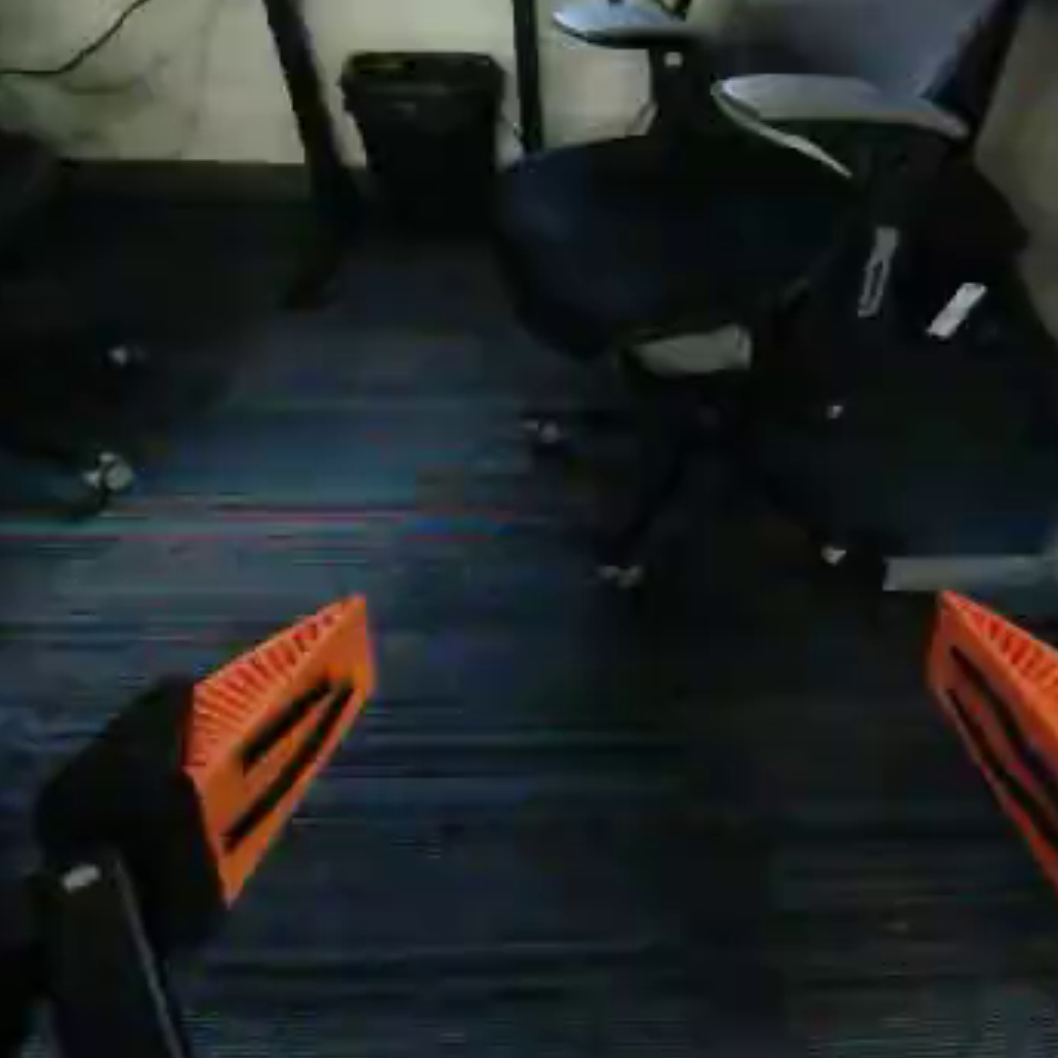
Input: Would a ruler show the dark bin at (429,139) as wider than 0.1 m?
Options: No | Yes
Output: Yes
